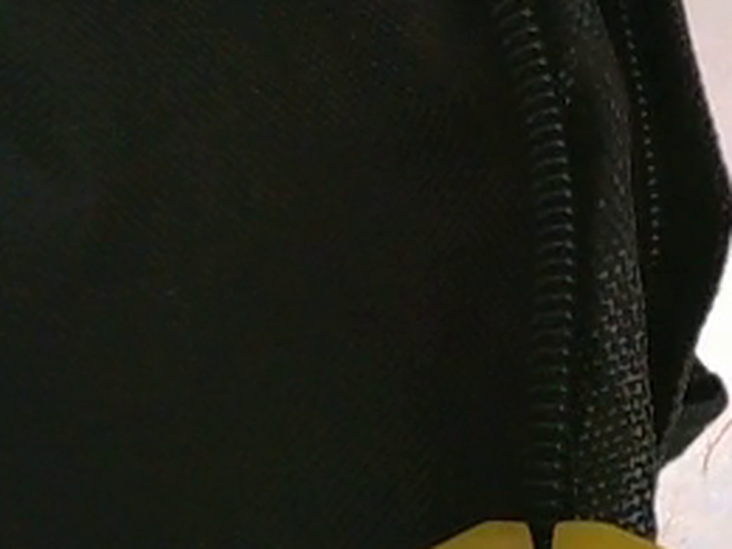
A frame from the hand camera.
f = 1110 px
Q1. Give me the depth of the backpack seen at (52, 116). Answer in a sentence.
A1. Judging by eye, the backpack seen at (52, 116) is 0.172 m from the camera.

Q2. Point (237, 437) — depth? Answer in a sentence.
A2. The distance from the camera to point (237, 437) is 0.165 m.

Q3. Is the distance from the camera to point (167, 80) greater than the distance to point (587, 505)? Return a boolean.
A3. true

Q4. Is point (23, 204) less than 0.2 m out from the lens? Return a boolean.
A4. true

Q5. i need the depth for point (415, 215)
Answer in a sentence.
A5. The range from the camera to point (415, 215) is 0.153 m.

Q6. what is distance of point (426, 336) to the camera
Answer in a sentence.
A6. Point (426, 336) appears at a camera distance of 0.154 m.

Q7. Could you estimate how far point (153, 525) is from the camera? Answer in a sentence.
A7. Judging by eye, point (153, 525) is 0.170 m from the camera.

